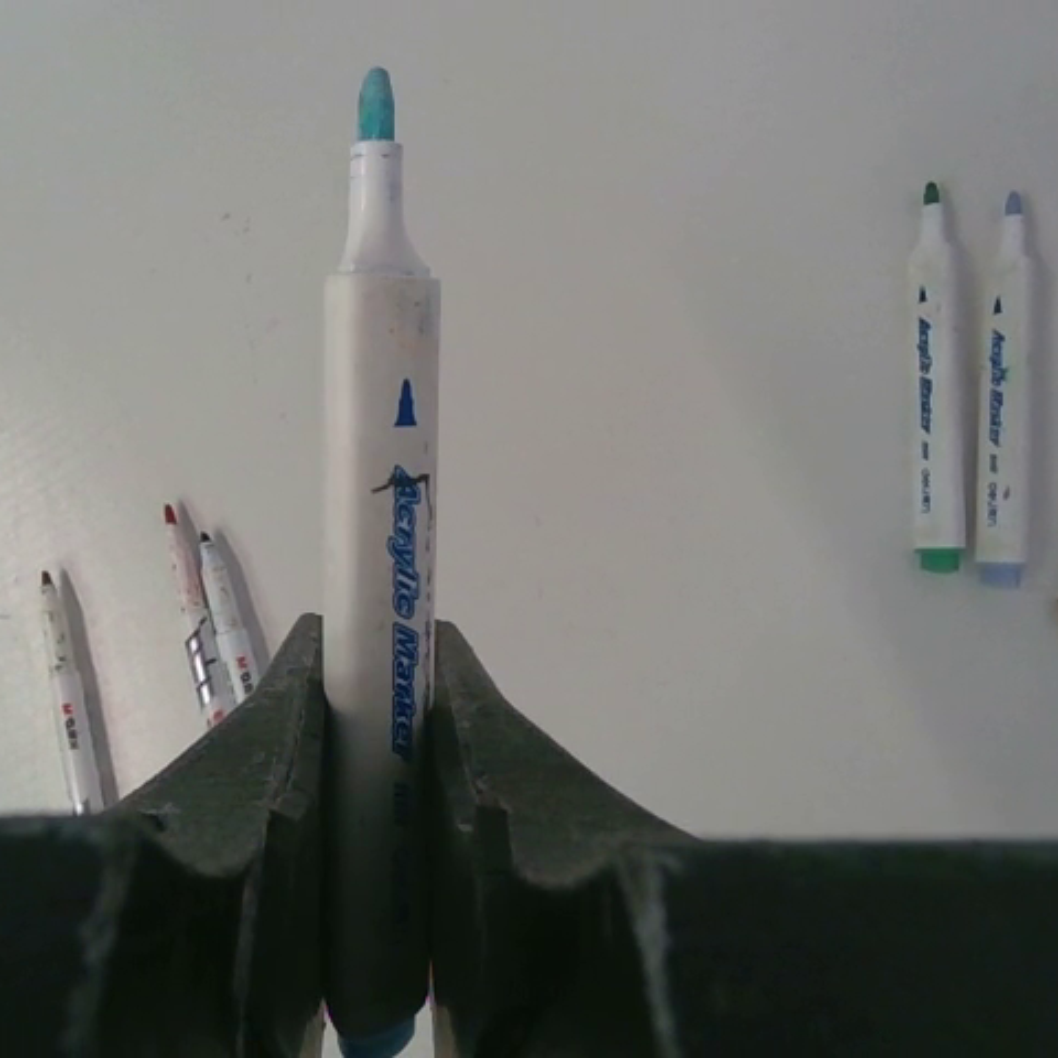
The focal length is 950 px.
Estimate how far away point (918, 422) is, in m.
0.271
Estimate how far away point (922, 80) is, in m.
0.278
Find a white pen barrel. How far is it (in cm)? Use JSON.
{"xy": [382, 307], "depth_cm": 9.5}
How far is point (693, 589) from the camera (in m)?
0.283
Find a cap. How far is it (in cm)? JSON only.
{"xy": [940, 560], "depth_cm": 26.7}
